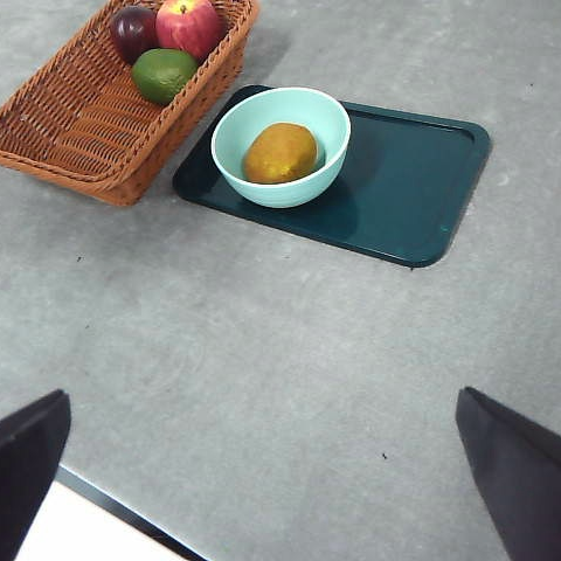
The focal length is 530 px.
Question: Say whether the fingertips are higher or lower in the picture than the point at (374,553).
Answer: Higher

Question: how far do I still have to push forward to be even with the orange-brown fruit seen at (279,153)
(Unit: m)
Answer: 0.359 m

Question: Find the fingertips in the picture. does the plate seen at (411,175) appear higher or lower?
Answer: Higher

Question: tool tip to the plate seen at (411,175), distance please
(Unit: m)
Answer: 0.394 m

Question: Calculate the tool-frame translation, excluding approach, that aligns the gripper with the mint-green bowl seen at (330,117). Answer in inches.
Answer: 2.3 in to the right, then 1.4 in up

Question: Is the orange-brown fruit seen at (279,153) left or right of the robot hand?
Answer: Right

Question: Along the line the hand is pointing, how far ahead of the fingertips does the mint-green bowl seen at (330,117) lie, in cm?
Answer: 38.1 cm

